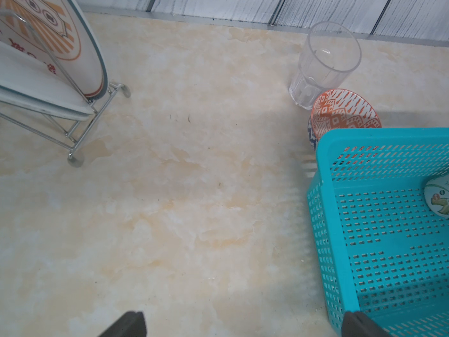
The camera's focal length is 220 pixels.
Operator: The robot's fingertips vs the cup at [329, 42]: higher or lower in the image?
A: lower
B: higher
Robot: A
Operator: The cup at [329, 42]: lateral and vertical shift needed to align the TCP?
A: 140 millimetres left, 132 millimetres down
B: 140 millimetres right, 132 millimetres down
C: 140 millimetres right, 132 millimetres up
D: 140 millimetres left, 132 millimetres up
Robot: C
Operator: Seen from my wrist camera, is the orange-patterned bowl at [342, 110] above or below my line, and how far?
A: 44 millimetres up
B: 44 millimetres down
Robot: A
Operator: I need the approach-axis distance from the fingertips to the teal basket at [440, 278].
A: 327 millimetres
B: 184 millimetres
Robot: B
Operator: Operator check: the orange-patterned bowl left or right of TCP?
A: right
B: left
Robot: A
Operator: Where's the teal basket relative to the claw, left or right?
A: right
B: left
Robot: A
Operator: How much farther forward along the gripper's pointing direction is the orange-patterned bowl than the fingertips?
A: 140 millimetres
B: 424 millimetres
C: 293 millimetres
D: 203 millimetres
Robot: C
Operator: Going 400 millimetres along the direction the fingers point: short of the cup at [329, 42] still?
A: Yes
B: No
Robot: B
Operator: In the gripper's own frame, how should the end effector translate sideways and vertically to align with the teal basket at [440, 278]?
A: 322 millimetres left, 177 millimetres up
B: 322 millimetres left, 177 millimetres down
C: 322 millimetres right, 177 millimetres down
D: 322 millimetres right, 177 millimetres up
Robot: C
